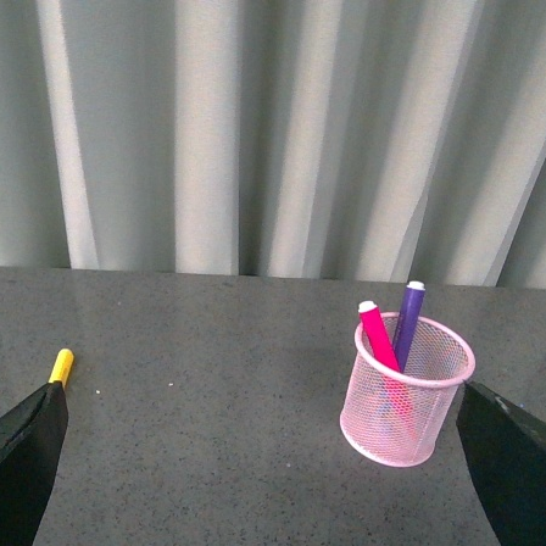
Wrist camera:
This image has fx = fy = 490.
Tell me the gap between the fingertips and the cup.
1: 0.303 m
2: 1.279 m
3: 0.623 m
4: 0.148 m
1
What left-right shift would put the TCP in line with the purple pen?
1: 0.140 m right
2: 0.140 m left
1
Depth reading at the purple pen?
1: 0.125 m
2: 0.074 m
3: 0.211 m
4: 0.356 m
4
